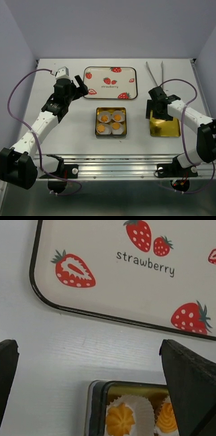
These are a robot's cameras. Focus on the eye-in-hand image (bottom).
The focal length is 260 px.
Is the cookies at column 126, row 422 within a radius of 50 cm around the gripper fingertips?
Yep
